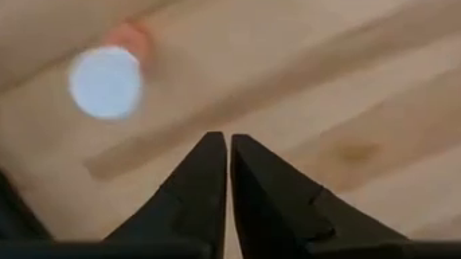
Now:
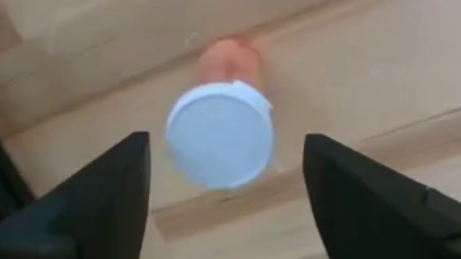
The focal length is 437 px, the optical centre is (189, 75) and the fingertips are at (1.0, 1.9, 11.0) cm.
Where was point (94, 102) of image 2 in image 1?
[29, 81]
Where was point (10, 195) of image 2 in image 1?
out of view
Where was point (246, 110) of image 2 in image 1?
[120, 62]
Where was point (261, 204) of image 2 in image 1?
[166, 145]
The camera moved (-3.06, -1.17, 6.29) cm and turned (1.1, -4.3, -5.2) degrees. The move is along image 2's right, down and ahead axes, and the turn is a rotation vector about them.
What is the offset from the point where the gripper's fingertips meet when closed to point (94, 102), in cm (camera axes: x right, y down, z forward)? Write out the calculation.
Same point in image 1: (29, 81)
Lens distortion: small
Corrected for the turn = (29, 81) rotated by (-1.1, 4.3, 5.2) degrees = (65, 76)
Shift in x = 65 − 94 = -29 px
Pixels from centre = 65 − 189 = -124 px
Depth = (focal length × move right − pixels from centre × move ahead) / shift = (437 × (-3.06) − (-124) × 6.29) / (-29) = (-1337.22 − (-779.96)) / (-29) = -557.26 / (-29) = 19.2 cm
Right of the camera = (x − centre x) × depth / focal length = (94 − 189) × 19.2 / 437 = -4.2 cm
Down from the camera = (y − centre y) × depth / focal length = (102 − 75) × 19.2 / 437 = 1.2 cm
Offset = (right, down, depth) − fingertips = (-4.2, 1.2, 19.2) − (1.0, 1.9, 11.0) = (-5.2, -0.7, 8.2) cm
Between the fingers? no
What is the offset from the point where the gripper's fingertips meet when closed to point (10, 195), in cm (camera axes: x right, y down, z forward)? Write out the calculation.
Same point in image 1: out of view, so can't triangulate
Estimated depth ≈ 19.8 cm
Right of the camera = (x − centre x) × depth / focal length = (10 − 189) × 19.8 / 437 = -8.1 cm
Down from the camera = (y − centre y) × depth / focal length = (195 − 75) × 19.8 / 437 = 5.4 cm
Offset = (right, down, depth) − fingertips = (-8.1, 5.4, 19.8) − (1.0, 1.9, 11.0) = (-9.1, 3.5, 8.8) cm
Between the fingers? no
